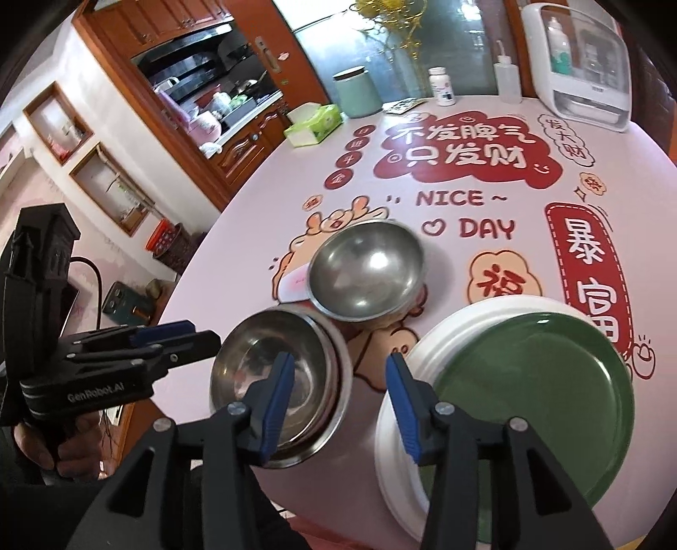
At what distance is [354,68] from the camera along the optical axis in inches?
19.31

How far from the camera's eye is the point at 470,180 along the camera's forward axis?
0.312 metres

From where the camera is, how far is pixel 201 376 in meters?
0.312

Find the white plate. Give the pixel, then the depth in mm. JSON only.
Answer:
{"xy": [397, 465], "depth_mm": 158}

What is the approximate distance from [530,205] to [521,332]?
199 millimetres

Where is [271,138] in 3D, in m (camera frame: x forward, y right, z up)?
(1.564, -0.488, 1.084)

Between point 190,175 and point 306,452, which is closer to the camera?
point 306,452

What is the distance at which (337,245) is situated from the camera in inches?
10.24

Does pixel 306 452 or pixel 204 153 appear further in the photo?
pixel 204 153

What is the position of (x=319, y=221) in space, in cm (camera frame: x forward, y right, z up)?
(38.4, -3.2, 10.7)

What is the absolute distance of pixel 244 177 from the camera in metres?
1.418

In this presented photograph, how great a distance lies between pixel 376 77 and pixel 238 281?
2.223 ft

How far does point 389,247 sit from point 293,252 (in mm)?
169

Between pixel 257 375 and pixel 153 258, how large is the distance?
1.523 meters

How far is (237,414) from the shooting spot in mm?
74

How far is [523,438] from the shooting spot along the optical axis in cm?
5.7

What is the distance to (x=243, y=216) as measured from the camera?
1.642 ft

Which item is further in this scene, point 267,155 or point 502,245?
point 267,155
